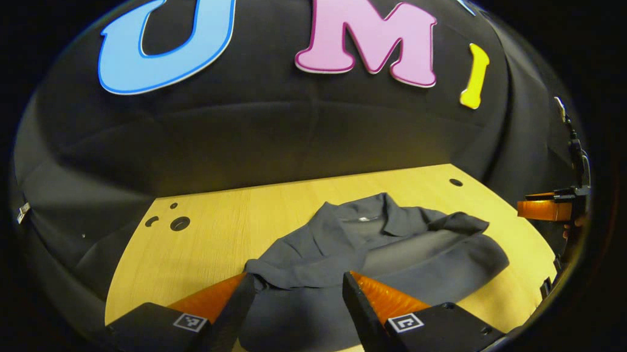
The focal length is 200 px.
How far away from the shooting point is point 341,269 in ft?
0.875

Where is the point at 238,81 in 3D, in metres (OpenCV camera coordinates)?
(-0.129, -0.197, 0.294)

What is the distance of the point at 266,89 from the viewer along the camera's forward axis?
32.1 centimetres

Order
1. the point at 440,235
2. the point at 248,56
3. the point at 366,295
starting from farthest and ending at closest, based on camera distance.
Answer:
the point at 440,235 > the point at 248,56 > the point at 366,295

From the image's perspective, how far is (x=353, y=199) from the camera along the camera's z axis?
462 mm

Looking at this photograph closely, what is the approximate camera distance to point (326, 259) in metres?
0.287

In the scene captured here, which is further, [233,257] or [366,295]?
[233,257]

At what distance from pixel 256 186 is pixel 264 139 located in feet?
0.530

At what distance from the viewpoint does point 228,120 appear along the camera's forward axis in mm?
342

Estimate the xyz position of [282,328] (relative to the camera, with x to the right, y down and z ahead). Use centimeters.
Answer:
(-3.5, 21.9, 17.3)

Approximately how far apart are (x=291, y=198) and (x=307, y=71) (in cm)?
32.5

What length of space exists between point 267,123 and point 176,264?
366 millimetres

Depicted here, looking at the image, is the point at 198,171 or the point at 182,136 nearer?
the point at 182,136

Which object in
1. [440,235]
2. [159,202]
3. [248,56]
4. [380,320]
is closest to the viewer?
[380,320]

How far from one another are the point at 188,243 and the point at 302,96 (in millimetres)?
405

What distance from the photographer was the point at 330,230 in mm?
357

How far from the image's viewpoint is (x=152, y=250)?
0.278m

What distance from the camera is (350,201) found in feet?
1.508

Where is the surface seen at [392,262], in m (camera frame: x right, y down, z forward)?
(0.137, 0.161, 0.277)

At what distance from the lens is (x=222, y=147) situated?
38.4 centimetres

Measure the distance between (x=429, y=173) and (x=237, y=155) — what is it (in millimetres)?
610

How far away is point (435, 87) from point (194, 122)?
0.580 meters
